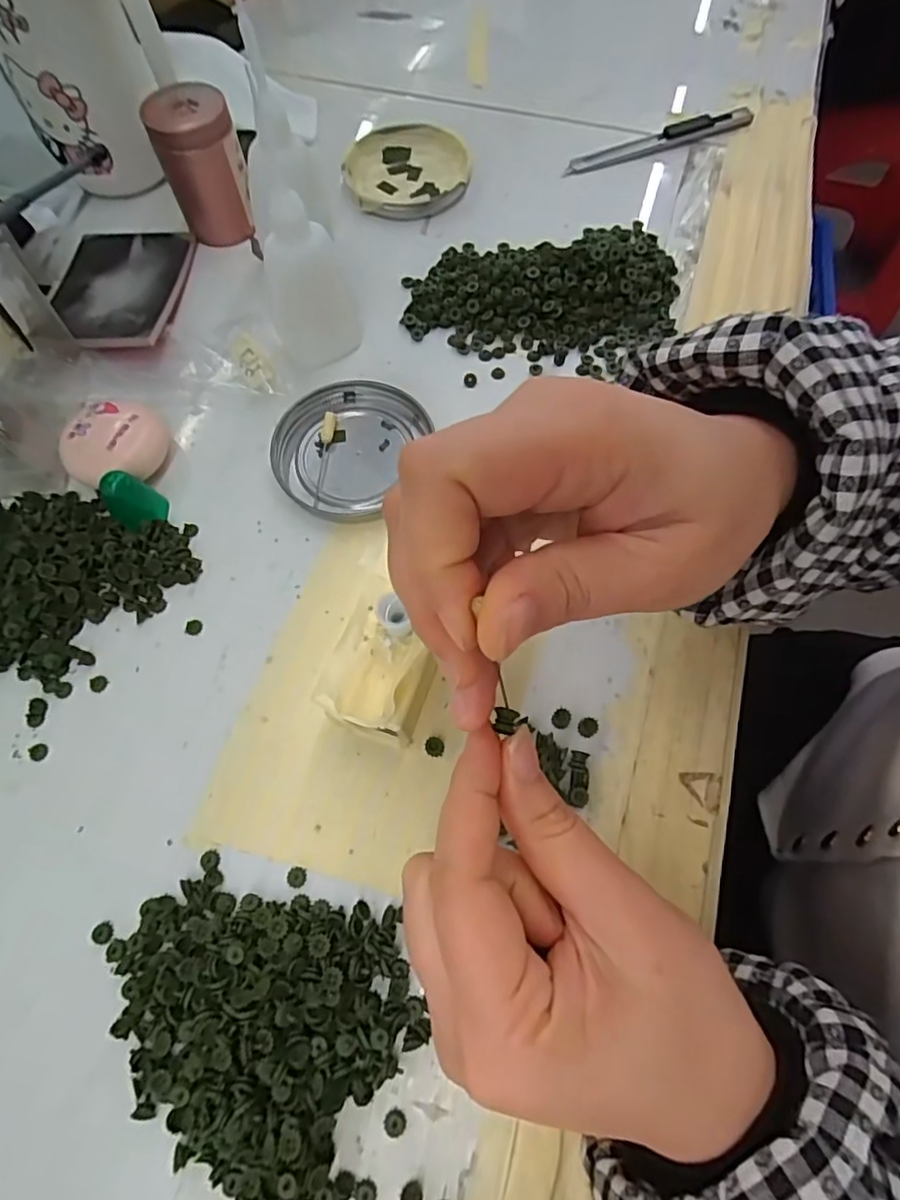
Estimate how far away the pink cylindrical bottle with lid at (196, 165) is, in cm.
34.2
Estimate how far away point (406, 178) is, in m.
0.379
